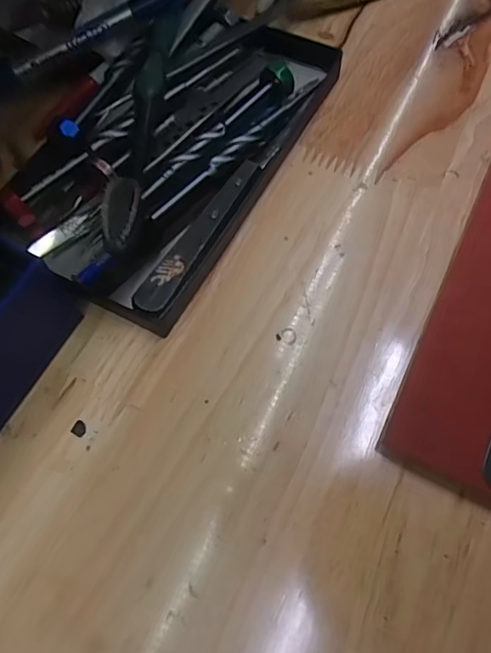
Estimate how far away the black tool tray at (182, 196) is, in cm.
21.5
